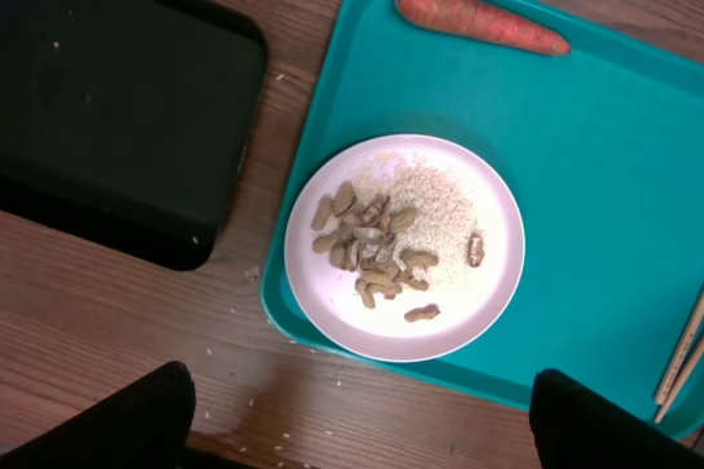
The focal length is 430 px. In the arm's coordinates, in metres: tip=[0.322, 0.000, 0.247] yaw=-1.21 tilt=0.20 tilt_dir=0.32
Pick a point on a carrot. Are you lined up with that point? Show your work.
Carrot: at (468, 18)
Where the gripper would land: (360, 201)
Offset right in the image ≈ 0.070 m
Offset up in the image ≈ 0.127 m
Image right, in the arm's axes = (cos(yaw), sin(yaw)) = (cos(-1.21), sin(-1.21)) = (0.353, -0.936)
Image up, in the arm's axes = (-sin(yaw), cos(yaw)) = (0.936, 0.353)
Move = offset right × image right + offset up × image up = 0.070 × (0.353, -0.936) + 0.127 × (0.936, 0.353) = (0.144, -0.021) m
New position = tip + move = (0.322, 0.000) + (0.144, -0.021) = (0.466, -0.021) m
Distance to move = √(0.144² + (-0.021)²) = 0.146 m
Lined up (within 0.02 m)? 0.146 ≥ 0.02, so no
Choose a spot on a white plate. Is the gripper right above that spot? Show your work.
White plate: at (372, 331)
Where the gripper would land: (360, 201)
Offset right in the image ≈ 0.010 m
Offset up in the image ≈ -0.114 m
Image right, in the arm's axes = (cos(yaw), sin(yaw)) = (cos(-1.21), sin(-1.21)) = (0.353, -0.936)
Image up, in the arm's axes = (-sin(yaw), cos(yaw)) = (0.936, 0.353)
Move = offset right × image right + offset up × image up = 0.010 × (0.353, -0.936) + (-0.114) × (0.936, 0.353) = (-0.103, -0.050) m
New position = tip + move = (0.322, 0.000) + (-0.103, -0.050) = (0.219, -0.050) m
Distance to move = √((-0.103)² + (-0.050)²) = 0.114 m
Lined up (within 0.02 m)? 0.114 ≥ 0.02, so no
